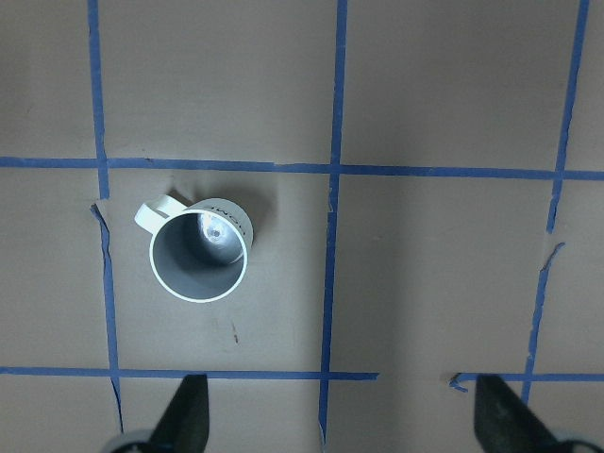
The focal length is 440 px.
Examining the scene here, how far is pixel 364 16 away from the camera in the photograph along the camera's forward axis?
1.387 ft

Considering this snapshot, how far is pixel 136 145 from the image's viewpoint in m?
0.441

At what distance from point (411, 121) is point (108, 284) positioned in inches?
14.25

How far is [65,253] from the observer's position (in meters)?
0.461

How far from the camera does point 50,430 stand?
1.654 feet

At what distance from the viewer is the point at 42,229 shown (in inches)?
17.92

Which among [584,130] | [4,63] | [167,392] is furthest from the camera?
[167,392]

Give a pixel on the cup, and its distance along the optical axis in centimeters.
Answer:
(200, 253), 46.6 centimeters

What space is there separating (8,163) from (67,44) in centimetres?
13.3

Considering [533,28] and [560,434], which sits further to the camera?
[560,434]

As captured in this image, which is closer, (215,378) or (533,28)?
(533,28)

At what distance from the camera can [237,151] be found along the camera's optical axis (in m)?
0.445

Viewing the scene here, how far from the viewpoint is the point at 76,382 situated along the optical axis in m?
0.493

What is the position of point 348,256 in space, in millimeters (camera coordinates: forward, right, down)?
(472, 48, 30)

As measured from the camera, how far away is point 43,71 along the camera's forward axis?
423mm

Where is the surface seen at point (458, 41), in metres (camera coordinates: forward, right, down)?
(0.430, 0.151, -0.183)

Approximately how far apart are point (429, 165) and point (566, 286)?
21.1 centimetres

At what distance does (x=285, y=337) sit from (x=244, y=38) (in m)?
0.315
